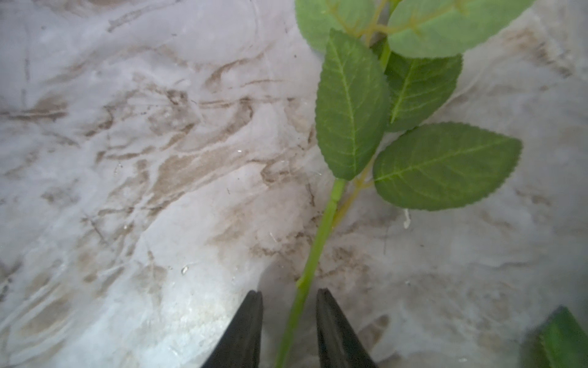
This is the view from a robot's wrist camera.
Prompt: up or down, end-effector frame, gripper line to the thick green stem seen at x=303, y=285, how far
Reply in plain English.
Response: About 0.003 m up.

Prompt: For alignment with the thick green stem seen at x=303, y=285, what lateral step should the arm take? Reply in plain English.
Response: Something like 0.006 m to the right.

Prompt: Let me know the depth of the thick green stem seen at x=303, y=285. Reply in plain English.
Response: I'd say 0.098 m.

